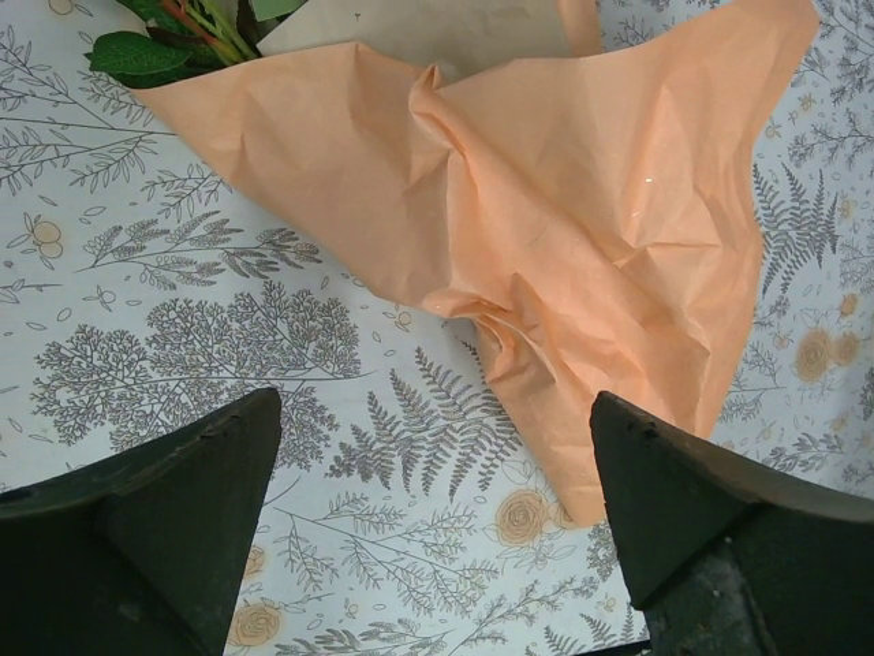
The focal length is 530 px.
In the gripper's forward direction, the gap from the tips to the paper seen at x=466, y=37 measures 14.5 cm.
